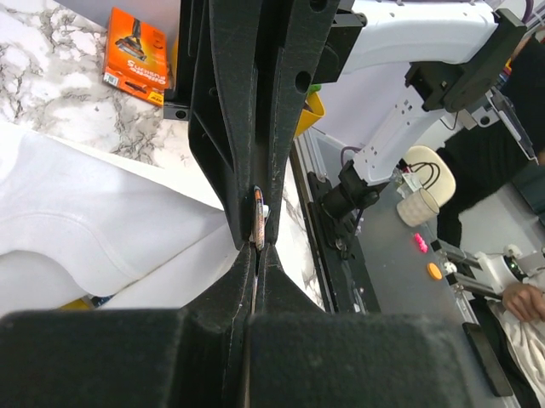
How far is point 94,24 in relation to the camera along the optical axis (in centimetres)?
57.5

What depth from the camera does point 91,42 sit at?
21.53 inches

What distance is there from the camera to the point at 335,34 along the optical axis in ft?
0.852

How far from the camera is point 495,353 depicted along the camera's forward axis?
857 mm

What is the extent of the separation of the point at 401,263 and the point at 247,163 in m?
0.757

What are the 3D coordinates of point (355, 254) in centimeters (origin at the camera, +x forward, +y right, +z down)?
(70.3, 17.0, 9.8)

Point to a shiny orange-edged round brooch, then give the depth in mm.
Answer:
(258, 219), 145 mm

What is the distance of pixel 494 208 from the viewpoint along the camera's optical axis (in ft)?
6.614

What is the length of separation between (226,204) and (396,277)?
684mm

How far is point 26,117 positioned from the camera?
0.399 m

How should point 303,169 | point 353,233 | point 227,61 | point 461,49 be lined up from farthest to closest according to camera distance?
point 303,169 → point 353,233 → point 461,49 → point 227,61

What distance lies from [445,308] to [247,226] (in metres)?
0.846

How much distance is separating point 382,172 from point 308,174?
20.5 cm

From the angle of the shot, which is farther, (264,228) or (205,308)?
(264,228)

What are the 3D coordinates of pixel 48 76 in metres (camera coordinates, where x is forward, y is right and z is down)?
(0.452, -0.311, -0.180)

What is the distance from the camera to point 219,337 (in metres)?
0.043

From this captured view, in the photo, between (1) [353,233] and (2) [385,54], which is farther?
(1) [353,233]

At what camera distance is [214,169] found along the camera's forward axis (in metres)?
0.180
